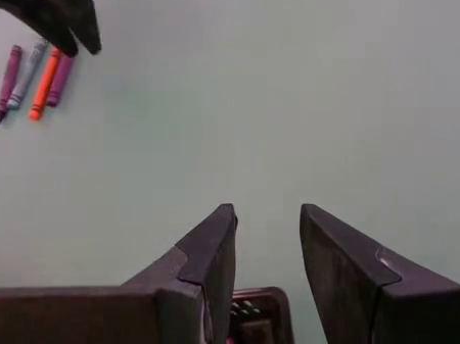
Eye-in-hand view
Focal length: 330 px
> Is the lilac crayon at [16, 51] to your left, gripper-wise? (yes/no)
Yes
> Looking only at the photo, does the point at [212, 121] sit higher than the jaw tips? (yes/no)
Yes.
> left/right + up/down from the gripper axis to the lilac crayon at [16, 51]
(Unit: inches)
Move the gripper 9.3 in left and 1.9 in up.
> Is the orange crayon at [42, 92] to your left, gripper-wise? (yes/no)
Yes
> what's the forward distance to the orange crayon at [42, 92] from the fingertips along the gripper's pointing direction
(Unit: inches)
About 8.3 in, forward only.
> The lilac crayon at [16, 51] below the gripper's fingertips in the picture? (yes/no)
No.
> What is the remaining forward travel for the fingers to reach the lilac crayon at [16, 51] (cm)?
25.7 cm forward.
